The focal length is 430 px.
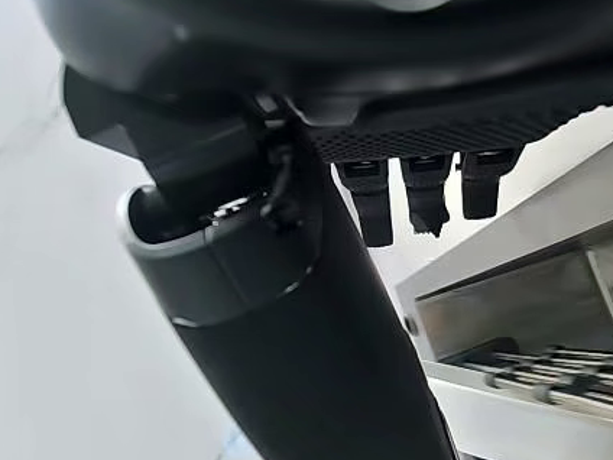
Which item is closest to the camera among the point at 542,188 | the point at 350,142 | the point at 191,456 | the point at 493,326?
the point at 350,142

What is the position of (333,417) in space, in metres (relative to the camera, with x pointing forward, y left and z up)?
(0.065, -0.004, -0.029)

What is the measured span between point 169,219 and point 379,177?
9.1 centimetres

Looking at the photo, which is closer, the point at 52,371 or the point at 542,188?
the point at 542,188

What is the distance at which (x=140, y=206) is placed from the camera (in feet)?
0.215

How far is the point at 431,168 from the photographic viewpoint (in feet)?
0.446

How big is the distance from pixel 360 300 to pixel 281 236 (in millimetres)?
15

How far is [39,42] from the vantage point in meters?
0.620

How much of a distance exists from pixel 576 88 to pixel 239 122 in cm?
4.2

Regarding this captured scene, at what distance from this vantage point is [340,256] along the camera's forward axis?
0.205 feet

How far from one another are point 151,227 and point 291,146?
2.3 centimetres

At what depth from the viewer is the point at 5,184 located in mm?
583

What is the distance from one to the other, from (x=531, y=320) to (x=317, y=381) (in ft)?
1.213

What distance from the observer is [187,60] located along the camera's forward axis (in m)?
0.050

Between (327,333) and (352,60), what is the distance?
0.036 metres

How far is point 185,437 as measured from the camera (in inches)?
20.15

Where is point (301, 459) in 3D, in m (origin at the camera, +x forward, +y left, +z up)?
(0.067, 0.001, -0.037)

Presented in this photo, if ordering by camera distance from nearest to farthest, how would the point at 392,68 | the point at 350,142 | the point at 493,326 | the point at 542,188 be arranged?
the point at 392,68 < the point at 350,142 < the point at 542,188 < the point at 493,326

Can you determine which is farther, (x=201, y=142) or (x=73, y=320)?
(x=73, y=320)

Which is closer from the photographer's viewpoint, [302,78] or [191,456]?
[302,78]

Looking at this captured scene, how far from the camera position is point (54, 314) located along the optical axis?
54.8cm

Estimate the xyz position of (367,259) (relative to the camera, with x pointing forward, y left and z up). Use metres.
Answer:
(0.068, -0.010, -0.005)

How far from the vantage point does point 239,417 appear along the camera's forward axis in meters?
0.067
